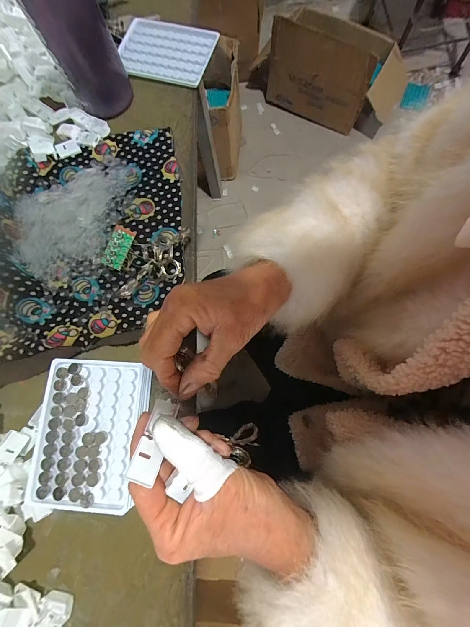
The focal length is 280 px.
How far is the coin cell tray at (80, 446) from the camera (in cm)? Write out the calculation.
Edges: (101, 361), (77, 511)
Physical size ≈ 14.7 cm
Size in pixels = √((101 − 77)² + (511 − 361)²) = 152 px
Distance from the camera = focal length × physical size ÷ size in pixels = 280 × 14.7 ÷ 152 = 27.1 cm
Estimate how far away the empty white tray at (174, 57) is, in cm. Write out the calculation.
Edges: (120, 43), (209, 61)
Physical size ≈ 13.0 cm
Size in pixels = √((209 − 120)² + (61 − 43)²) = 91 px
Distance from the camera = focal length × physical size ÷ size in pixels = 280 × 13.0 ÷ 91 = 40.0 cm
